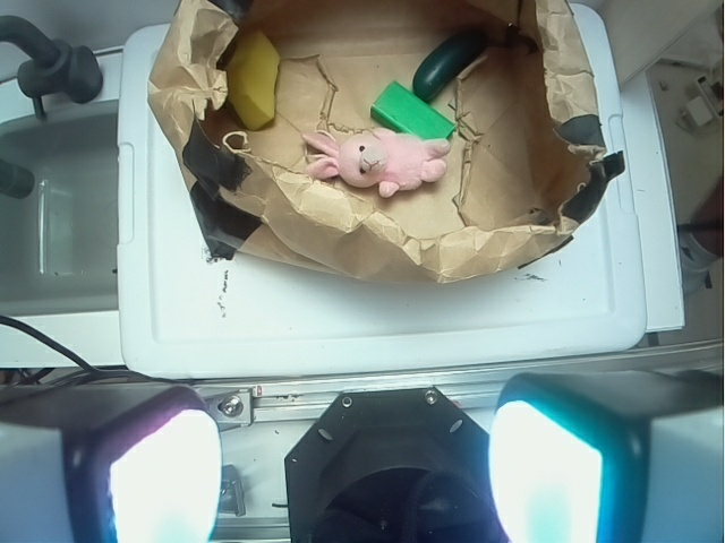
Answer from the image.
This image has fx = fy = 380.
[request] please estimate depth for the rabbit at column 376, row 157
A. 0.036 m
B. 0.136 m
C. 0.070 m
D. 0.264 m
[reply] D. 0.264 m
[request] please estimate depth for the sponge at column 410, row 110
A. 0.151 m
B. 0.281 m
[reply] B. 0.281 m
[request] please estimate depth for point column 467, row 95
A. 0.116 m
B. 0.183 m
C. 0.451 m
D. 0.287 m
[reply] D. 0.287 m
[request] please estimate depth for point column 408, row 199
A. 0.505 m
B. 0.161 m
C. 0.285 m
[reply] C. 0.285 m
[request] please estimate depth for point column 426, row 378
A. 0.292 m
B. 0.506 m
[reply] A. 0.292 m
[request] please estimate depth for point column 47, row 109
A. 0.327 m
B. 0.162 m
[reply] A. 0.327 m
